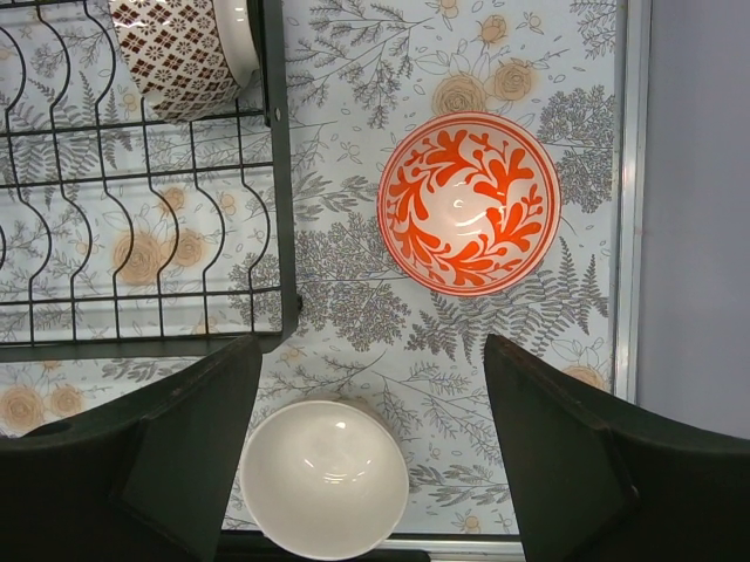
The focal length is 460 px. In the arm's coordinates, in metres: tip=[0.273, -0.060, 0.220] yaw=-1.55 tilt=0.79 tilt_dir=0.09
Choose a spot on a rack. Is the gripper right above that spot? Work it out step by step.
Rack: pixel (91, 163)
Spot straight below the gripper: (392, 286)
Offset right in the picture ≈ -0.240 m
Offset up in the picture ≈ 0.097 m
Picture right, in the arm's axes = (cos(yaw), sin(yaw)) = (cos(-1.55), sin(-1.55)) = (0.021, -1.000)
Picture up, in the arm's axes = (-sin(yaw), cos(yaw)) = (1.000, 0.021)
Move = offset right * picture right + offset up * picture up = -0.240 * (0.021, -1.000) + 0.097 * (1.000, 0.021) = (0.092, 0.242) m
Goal = tip + move = (0.273, -0.060) + (0.092, 0.242) = (0.365, 0.182) m
Distance to move = sqrt(0.092^2 + 0.242^2) = 0.259 m
Lined up (within 0.02 m)? 0.259 >= 0.02, so no
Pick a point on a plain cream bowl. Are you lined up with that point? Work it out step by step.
Plain cream bowl: pixel (324, 474)
Spot straight below the gripper: (392, 286)
Offset right in the picture ≈ -0.054 m
Offset up in the picture ≈ -0.152 m
Picture right, in the arm's axes = (cos(yaw), sin(yaw)) = (cos(-1.55), sin(-1.55)) = (0.021, -1.000)
Picture up, in the arm's axes = (-sin(yaw), cos(yaw)) = (1.000, 0.021)
Move = offset right * picture right + offset up * picture up = -0.054 * (0.021, -1.000) + (-0.152) * (1.000, 0.021) = (-0.153, 0.051) m
Goal = tip + move = (0.273, -0.060) + (-0.153, 0.051) = (0.120, -0.009) m
Distance to move = sqrt((-0.153)^2 + 0.051^2) = 0.161 m
Lined up (within 0.02 m)? 0.161 >= 0.02, so no
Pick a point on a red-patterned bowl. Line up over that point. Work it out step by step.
Red-patterned bowl: pixel (470, 193)
Spot straight below the gripper: (392, 286)
Offset right in the picture ≈ 0.056 m
Offset up in the picture ≈ 0.069 m
Picture right, in the arm's axes = (cos(yaw), sin(yaw)) = (cos(-1.55), sin(-1.55)) = (0.021, -1.000)
Picture up, in the arm's axes = (-sin(yaw), cos(yaw)) = (1.000, 0.021)
Move = offset right * picture right + offset up * picture up = 0.056 * (0.021, -1.000) + 0.069 * (1.000, 0.021) = (0.070, -0.055) m
Goal = tip + move = (0.273, -0.060) + (0.070, -0.055) = (0.343, -0.115) m
Distance to move = sqrt(0.070^2 + (-0.055)^2) = 0.089 m
Already lined up (within 0.02 m)? 0.089 >= 0.02, so no
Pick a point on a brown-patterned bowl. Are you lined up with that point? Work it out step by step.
Brown-patterned bowl: pixel (189, 49)
Spot straight below the gripper: (392, 286)
Offset right in the picture ≈ -0.108 m
Offset up in the picture ≈ 0.138 m
Picture right, in the arm's axes = (cos(yaw), sin(yaw)) = (cos(-1.55), sin(-1.55)) = (0.021, -1.000)
Picture up, in the arm's axes = (-sin(yaw), cos(yaw)) = (1.000, 0.021)
Move = offset right * picture right + offset up * picture up = -0.108 * (0.021, -1.000) + 0.138 * (1.000, 0.021) = (0.136, 0.111) m
Goal = tip + move = (0.273, -0.060) + (0.136, 0.111) = (0.409, 0.051) m
Distance to move = sqrt(0.136^2 + 0.111^2) = 0.176 m
Lined up (within 0.02 m)? 0.176 >= 0.02, so no
